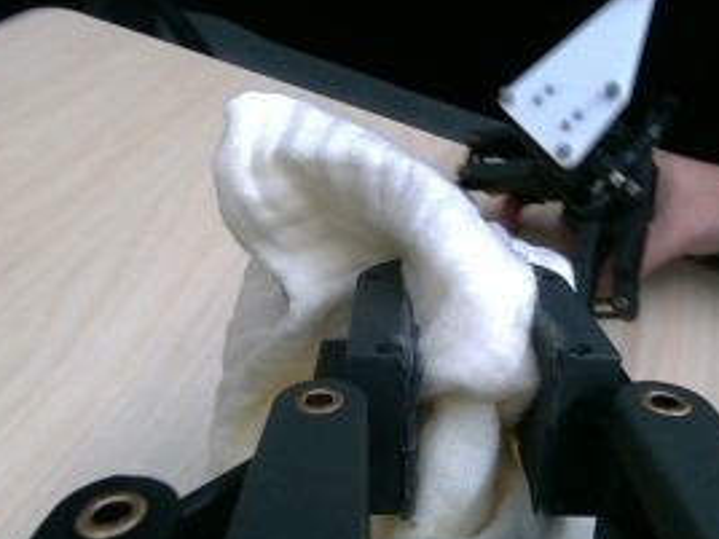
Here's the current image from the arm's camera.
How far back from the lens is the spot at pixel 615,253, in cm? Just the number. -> 28.1
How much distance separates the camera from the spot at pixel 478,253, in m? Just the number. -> 0.089
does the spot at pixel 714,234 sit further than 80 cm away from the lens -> no
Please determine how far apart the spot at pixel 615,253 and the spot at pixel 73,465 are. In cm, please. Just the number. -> 26.6
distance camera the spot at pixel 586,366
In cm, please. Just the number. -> 7.5
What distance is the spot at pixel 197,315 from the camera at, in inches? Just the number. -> 12.3
